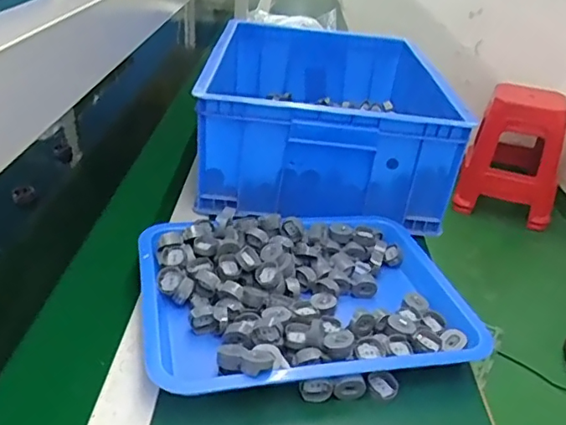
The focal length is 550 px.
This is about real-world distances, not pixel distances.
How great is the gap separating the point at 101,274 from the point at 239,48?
57.3cm

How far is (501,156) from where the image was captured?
225.4cm

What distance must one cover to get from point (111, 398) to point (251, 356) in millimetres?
123

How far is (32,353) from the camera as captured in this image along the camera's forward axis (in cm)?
50.6

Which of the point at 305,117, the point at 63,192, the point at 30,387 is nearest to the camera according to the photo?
the point at 30,387

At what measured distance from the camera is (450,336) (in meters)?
0.54

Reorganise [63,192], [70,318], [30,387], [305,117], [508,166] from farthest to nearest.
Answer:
[508,166], [63,192], [305,117], [70,318], [30,387]

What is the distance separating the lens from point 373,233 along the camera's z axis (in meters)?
0.68

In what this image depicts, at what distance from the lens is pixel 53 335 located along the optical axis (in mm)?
522

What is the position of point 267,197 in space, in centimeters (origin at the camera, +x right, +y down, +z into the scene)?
(-2.0, -2.0, 72.0)

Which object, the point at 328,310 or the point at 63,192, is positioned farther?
the point at 63,192

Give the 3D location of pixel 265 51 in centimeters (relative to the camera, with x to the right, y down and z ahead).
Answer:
(-3.2, -30.1, 102.4)

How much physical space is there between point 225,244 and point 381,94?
0.58 metres

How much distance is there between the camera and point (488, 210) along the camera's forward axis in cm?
226.1

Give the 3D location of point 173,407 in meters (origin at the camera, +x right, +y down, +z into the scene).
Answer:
(-0.090, 0.161, 0.451)

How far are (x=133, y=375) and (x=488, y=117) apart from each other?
1.89m

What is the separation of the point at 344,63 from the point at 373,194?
0.42m

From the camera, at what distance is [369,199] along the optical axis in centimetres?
70.8

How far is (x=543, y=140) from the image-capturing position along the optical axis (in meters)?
2.02

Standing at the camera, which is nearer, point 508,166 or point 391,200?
point 391,200

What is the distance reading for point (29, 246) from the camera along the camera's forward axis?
1169 millimetres

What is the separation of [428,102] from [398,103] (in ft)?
0.43
